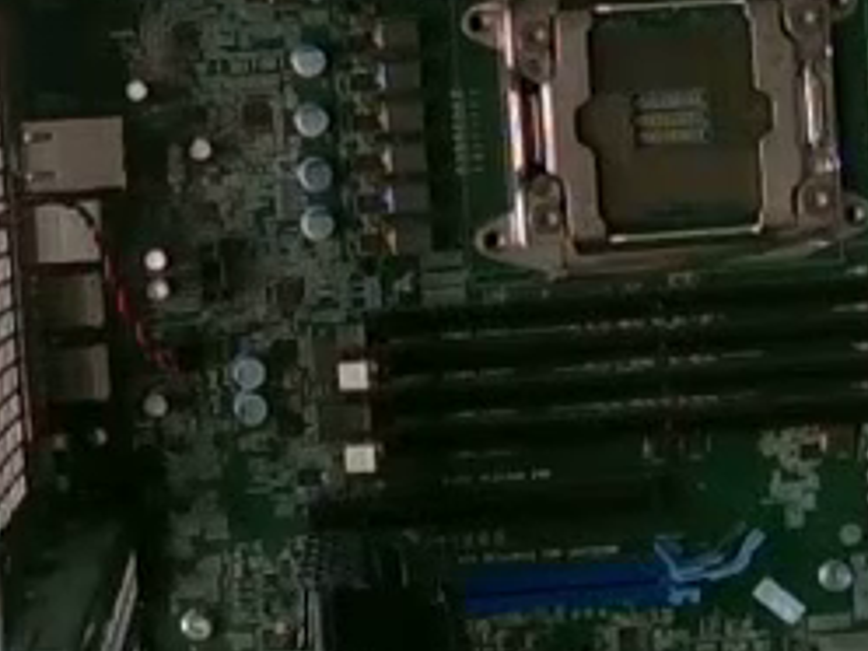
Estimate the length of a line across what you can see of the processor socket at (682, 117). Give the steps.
Physical span ≈ 8.4 cm
Endpoints: (510, 131), (835, 105)
Apparent span = √((835 - 510)² + (131 - 105)²) = 326 px
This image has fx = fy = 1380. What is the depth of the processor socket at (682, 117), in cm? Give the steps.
Distance from the camera = focal length · physical span / apparent span = 1380 · 8.4 / 326 = 35.6 cm
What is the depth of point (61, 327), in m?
0.34
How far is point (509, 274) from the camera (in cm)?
35.3
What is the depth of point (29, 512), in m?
0.32
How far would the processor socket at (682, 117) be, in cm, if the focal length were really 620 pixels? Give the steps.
Distance from the camera = focal length · physical span / apparent span = 620 · 8.4 / 326 = 16.0 cm
